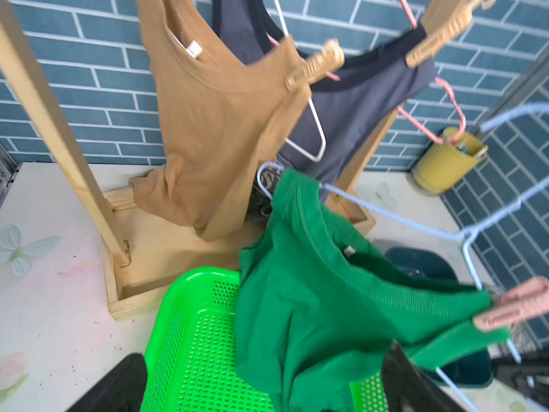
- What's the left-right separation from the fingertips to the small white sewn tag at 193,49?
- 75 millimeters to the left.
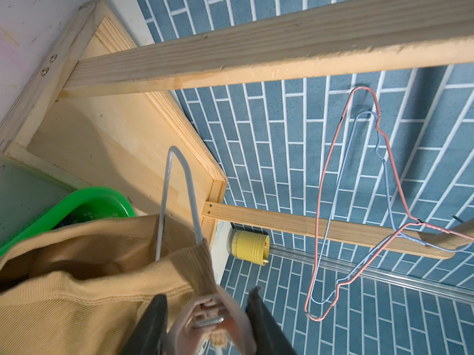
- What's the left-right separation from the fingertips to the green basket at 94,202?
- 149 millimeters to the left.
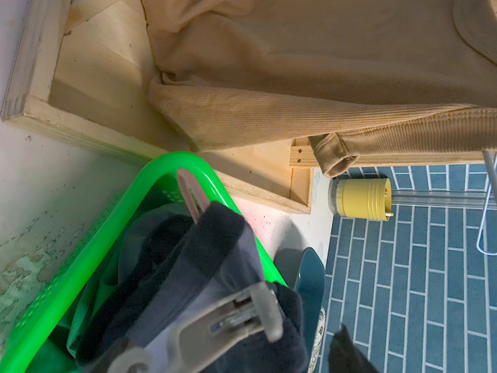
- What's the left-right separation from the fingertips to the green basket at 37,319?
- 126 millimeters to the left.
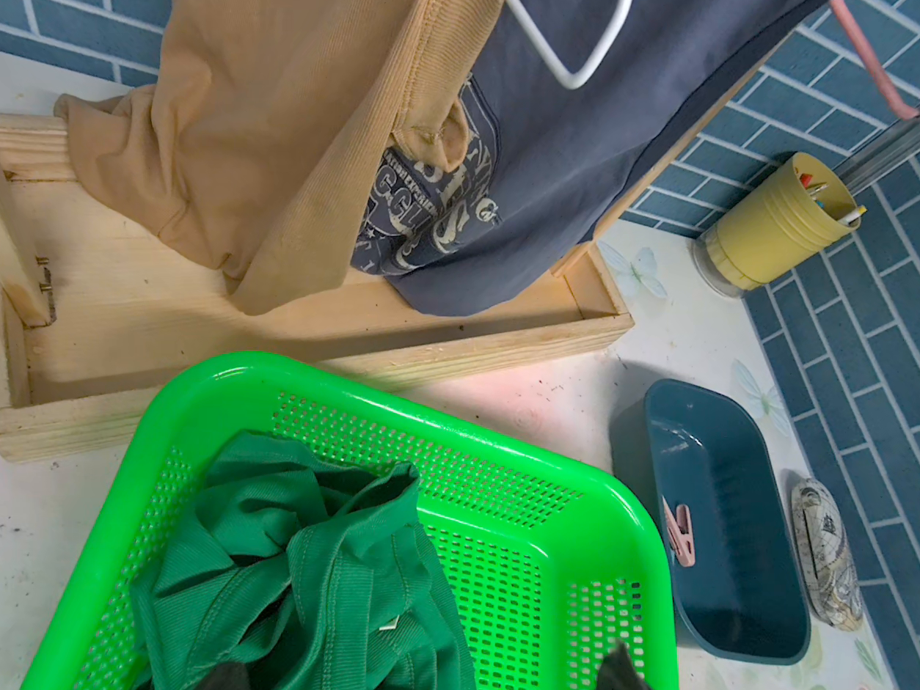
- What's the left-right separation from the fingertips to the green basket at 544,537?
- 111 millimeters to the right.
